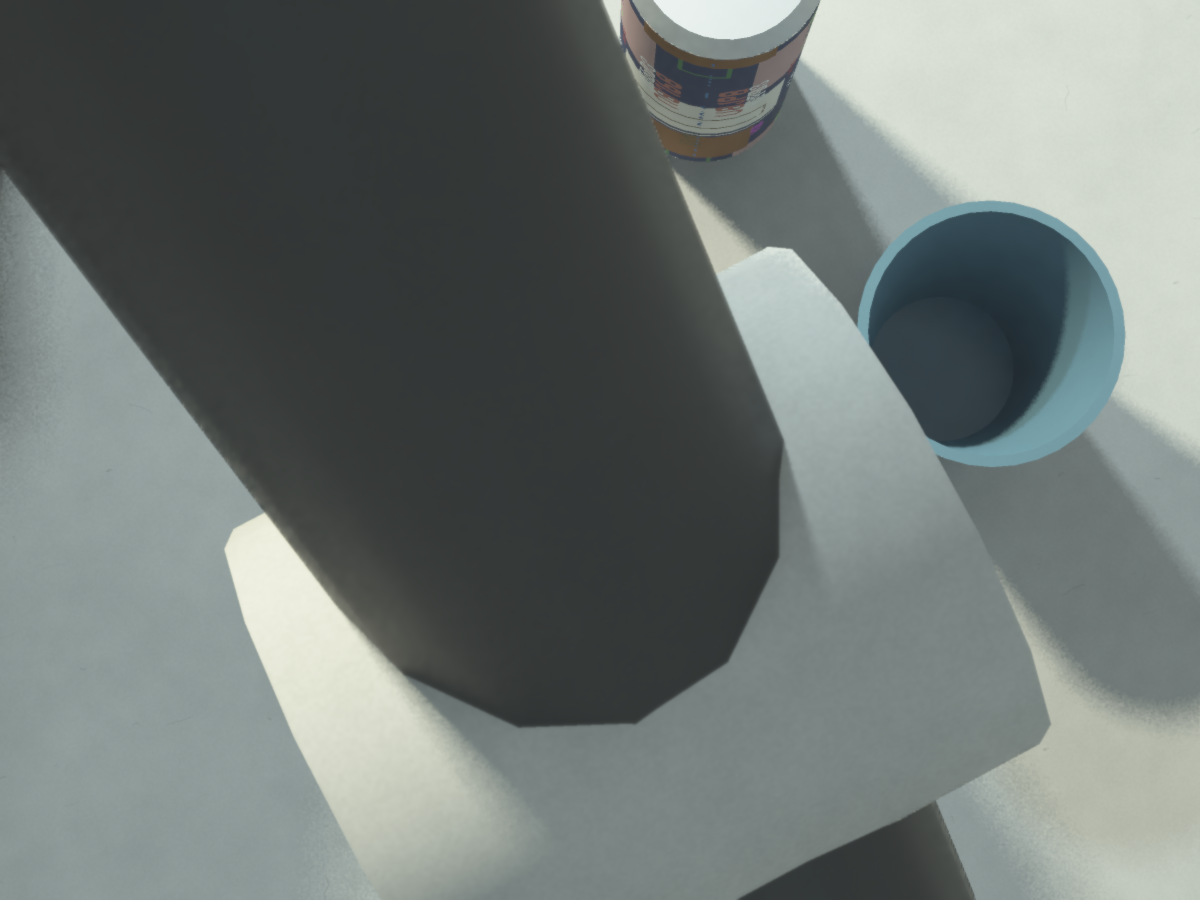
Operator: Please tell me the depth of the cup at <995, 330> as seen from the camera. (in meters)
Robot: The camera is 0.674 m from the cup at <995, 330>.
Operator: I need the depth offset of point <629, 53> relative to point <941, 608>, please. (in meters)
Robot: Something like 0.348 m.
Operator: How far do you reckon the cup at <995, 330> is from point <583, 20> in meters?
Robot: It comes to 0.491 m.
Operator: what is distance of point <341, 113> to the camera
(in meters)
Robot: 0.179 m.
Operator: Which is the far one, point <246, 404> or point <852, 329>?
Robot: The farther one is point <852, 329>.
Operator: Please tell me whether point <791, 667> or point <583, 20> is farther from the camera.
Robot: Farther: point <791, 667>
